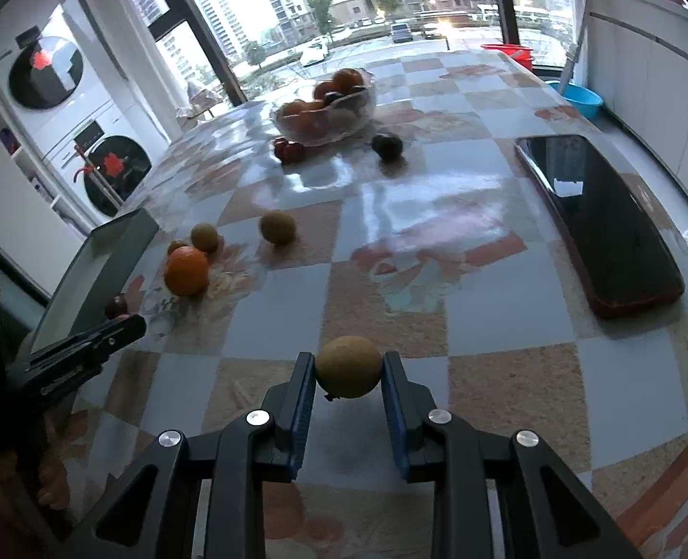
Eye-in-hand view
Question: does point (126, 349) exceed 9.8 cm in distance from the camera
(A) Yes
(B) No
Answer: A

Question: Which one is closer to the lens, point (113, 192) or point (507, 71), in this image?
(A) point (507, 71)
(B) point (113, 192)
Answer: A

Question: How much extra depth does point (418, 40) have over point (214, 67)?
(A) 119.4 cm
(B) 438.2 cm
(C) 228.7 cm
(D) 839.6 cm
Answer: A

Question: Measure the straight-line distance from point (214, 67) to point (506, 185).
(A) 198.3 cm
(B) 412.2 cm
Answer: A

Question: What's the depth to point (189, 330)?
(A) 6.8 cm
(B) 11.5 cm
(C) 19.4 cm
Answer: C

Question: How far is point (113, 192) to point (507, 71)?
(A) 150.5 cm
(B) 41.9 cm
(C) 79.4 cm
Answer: A

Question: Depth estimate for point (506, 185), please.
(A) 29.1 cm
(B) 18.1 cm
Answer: B

